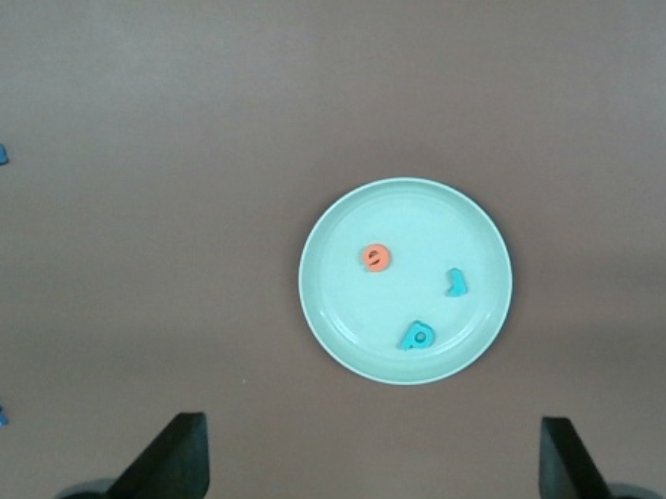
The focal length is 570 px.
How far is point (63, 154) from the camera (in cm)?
53.4
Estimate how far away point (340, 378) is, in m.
0.568
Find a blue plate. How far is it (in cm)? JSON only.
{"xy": [410, 322], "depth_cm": 55.2}
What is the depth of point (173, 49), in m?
0.518
